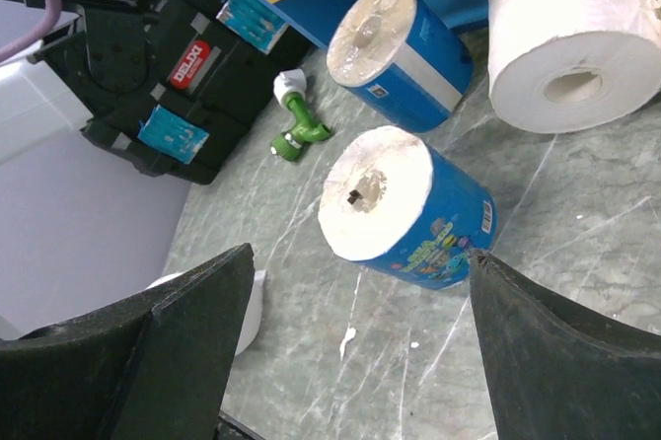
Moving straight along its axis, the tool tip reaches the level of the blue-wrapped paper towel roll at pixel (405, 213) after 4.0 inches.
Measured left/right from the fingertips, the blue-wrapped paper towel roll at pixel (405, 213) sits 1.0 inches to the right.
